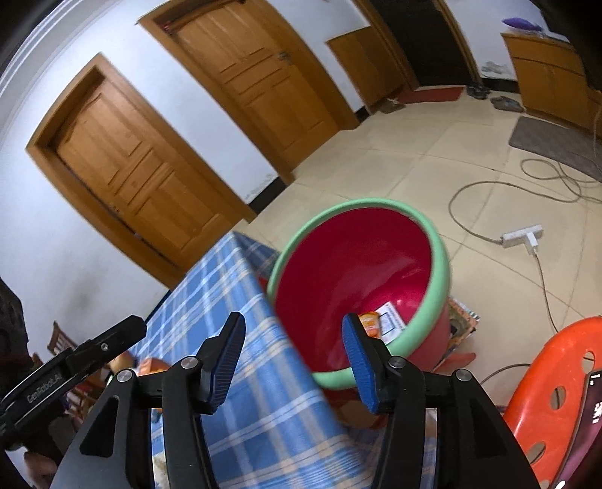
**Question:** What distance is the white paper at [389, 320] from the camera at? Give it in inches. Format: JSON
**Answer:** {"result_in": 16.1}

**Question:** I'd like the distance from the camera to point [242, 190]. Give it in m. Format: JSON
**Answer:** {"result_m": 1.768}

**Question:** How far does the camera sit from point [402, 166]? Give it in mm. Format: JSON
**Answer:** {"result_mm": 1183}

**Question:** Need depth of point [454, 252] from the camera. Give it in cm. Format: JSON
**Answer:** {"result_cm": 70.7}

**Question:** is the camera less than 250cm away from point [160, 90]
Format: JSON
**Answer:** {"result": true}

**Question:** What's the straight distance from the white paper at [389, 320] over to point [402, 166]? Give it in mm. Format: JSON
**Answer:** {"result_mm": 1102}

